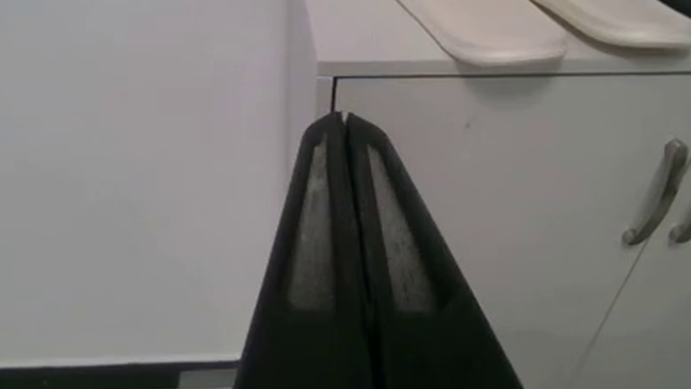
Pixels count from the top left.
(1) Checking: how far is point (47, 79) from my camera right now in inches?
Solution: 21.9 inches
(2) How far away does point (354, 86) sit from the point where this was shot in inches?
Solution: 12.0 inches
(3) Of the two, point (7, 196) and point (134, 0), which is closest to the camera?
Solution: point (134, 0)
